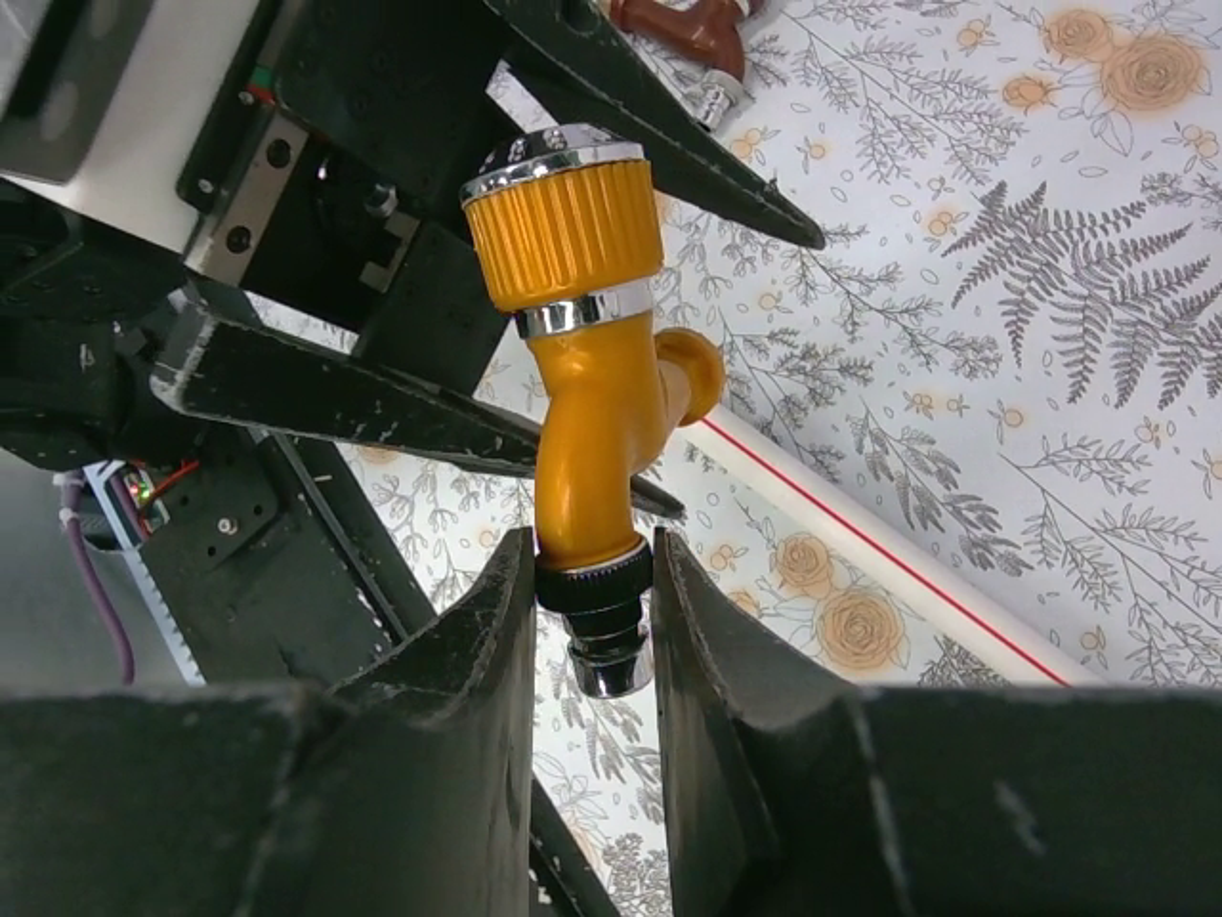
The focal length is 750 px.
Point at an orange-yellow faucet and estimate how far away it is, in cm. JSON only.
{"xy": [562, 214], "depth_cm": 13.5}
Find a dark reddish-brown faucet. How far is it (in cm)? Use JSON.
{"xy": [701, 33], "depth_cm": 41.4}
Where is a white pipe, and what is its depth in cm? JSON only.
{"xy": [863, 539], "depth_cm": 35.5}
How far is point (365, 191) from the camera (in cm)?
17.7
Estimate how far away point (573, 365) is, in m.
0.146
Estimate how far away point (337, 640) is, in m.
0.431
